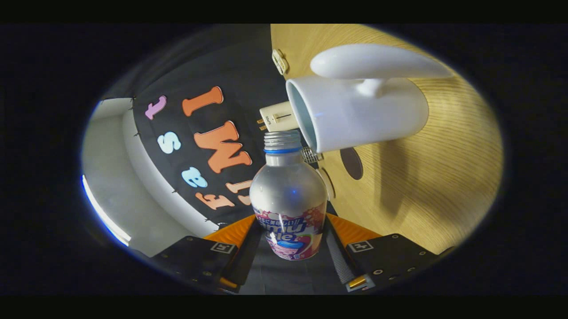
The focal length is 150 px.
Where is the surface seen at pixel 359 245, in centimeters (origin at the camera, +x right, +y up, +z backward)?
(4.6, -5.8, -7.0)

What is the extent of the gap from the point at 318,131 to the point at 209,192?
120.1 cm

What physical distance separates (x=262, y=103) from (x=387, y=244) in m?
0.854

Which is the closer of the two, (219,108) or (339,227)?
(339,227)

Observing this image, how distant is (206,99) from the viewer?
0.686 metres

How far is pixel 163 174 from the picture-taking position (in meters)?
0.909

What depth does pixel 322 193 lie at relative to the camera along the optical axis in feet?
0.360

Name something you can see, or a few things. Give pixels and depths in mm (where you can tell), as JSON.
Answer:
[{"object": "bottle", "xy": [288, 195], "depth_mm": 98}, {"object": "white cup", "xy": [354, 111], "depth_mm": 67}, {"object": "small metal grid", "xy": [311, 154]}, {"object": "wooden tabletop", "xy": [435, 177]}, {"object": "dark round coaster", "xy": [352, 162]}, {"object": "cream plug-like block", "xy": [278, 118], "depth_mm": 474}]

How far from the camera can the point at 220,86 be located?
0.660m

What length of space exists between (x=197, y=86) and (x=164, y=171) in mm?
820

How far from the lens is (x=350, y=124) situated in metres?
0.071

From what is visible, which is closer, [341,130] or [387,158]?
[341,130]

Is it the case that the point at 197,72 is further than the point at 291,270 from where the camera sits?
No

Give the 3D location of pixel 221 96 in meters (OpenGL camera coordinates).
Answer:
(-0.380, 0.458, -0.693)

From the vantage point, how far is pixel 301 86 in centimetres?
7.0

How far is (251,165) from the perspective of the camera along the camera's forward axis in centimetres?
95.9

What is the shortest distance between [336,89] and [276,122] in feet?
1.452

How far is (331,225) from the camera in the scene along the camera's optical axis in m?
0.115
